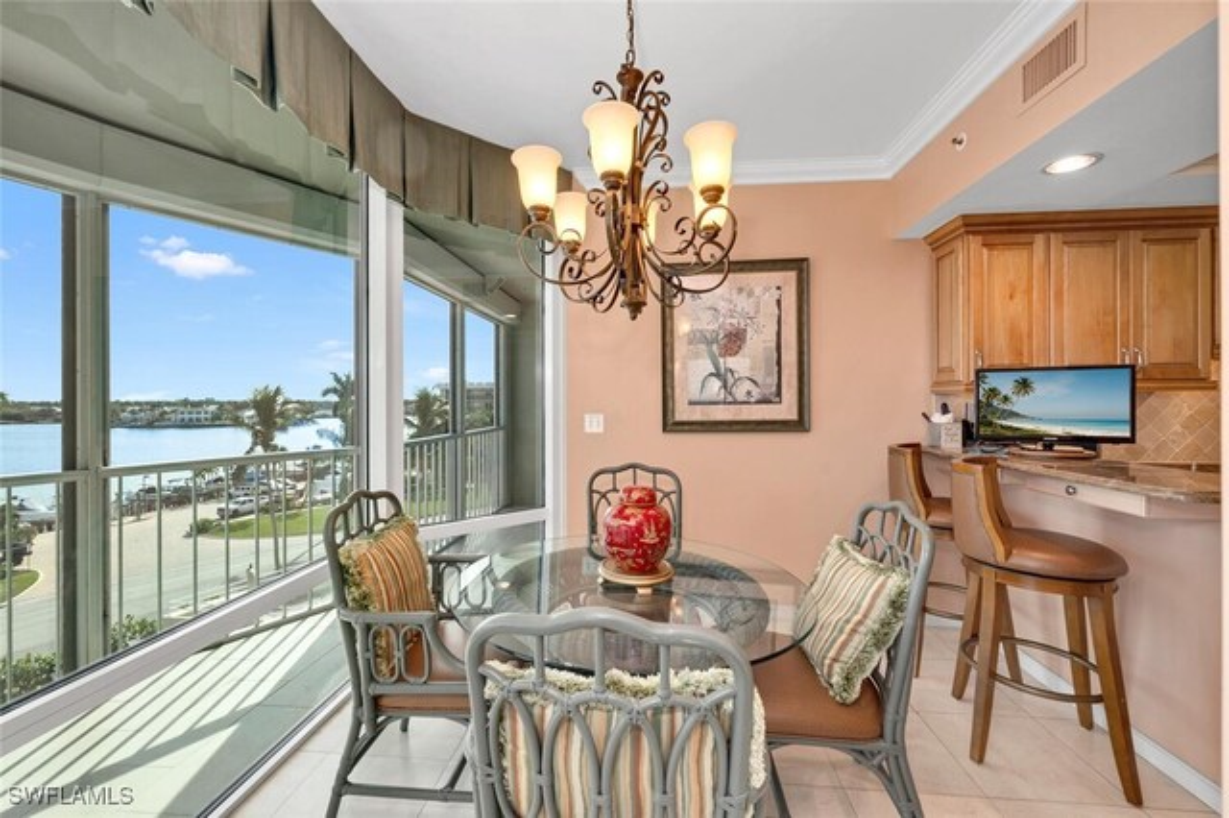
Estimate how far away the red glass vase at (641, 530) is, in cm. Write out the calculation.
Edge pixels: (637, 485), (637, 576)
Real span: about 29.6 cm
Span in pixels = 576 - 485 = 91 px
Focal length: about 530 px
Depth = focal length * real span / span in pixels = 530 * 29.6 / 91 = 172.4 cm
